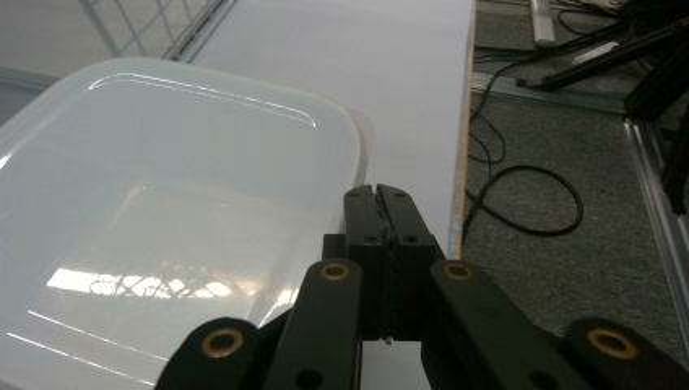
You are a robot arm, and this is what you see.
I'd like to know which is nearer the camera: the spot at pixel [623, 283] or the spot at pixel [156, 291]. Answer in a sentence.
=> The nearer to the camera, of the spot at pixel [623, 283] and the spot at pixel [156, 291], is the spot at pixel [156, 291].
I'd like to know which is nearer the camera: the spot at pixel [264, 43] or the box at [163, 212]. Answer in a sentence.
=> The nearer to the camera, of the spot at pixel [264, 43] and the box at [163, 212], is the box at [163, 212].
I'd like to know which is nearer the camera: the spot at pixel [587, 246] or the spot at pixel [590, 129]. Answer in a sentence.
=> The nearer to the camera, of the spot at pixel [587, 246] and the spot at pixel [590, 129], is the spot at pixel [587, 246].
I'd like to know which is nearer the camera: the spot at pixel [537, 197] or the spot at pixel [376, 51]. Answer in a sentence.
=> The nearer to the camera, of the spot at pixel [537, 197] and the spot at pixel [376, 51], is the spot at pixel [376, 51].
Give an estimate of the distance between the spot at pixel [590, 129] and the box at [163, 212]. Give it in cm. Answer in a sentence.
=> The Euclidean distance from the spot at pixel [590, 129] to the box at [163, 212] measures 121.7 cm.
